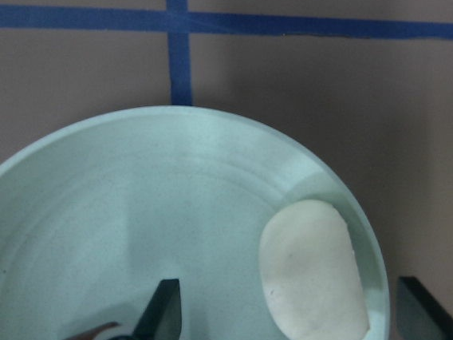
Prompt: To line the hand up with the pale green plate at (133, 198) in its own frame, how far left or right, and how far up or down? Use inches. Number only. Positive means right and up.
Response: [-2.7, 1.4]

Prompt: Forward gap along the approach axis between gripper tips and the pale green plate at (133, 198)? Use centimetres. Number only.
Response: 1.3

